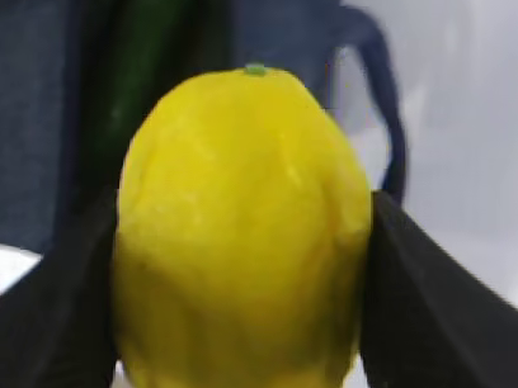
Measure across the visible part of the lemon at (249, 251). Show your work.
True size ≈ 4.1 cm
Edge pixels: (115, 240), (363, 262)
Apparent size = √((363 − 115)² + (262 − 240)²) = 249 px
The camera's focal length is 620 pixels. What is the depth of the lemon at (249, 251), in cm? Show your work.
Depth = focal length × true size ÷ apparent size = 620 × 4.1 ÷ 249 = 10.2 cm
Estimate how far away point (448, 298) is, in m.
0.081
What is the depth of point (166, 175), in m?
0.098
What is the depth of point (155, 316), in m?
0.097
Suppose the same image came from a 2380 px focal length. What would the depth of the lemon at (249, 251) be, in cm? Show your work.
Depth = focal length × true size ÷ apparent size = 2380 × 4.1 ÷ 249 = 39.2 cm
